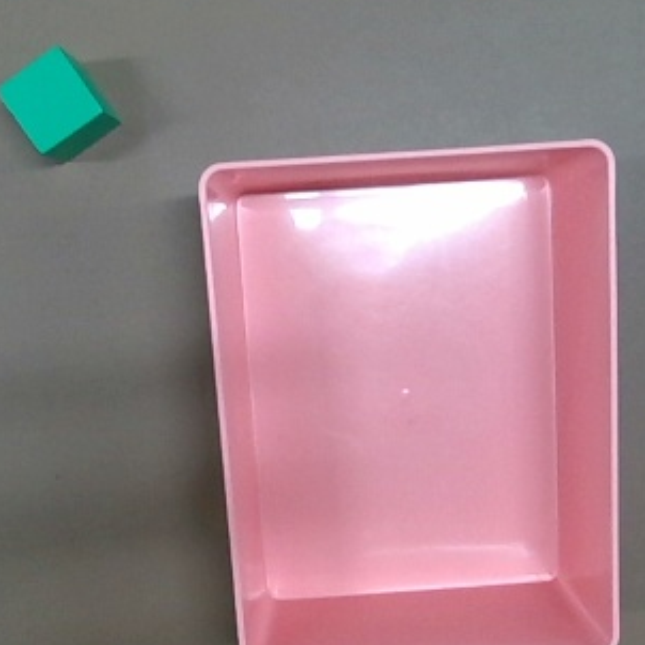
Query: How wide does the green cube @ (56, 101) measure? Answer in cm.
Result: 5.3
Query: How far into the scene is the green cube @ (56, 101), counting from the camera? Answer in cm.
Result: 51.4
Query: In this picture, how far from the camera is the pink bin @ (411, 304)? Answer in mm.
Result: 585
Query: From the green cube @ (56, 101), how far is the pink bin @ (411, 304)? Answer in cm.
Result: 26.7
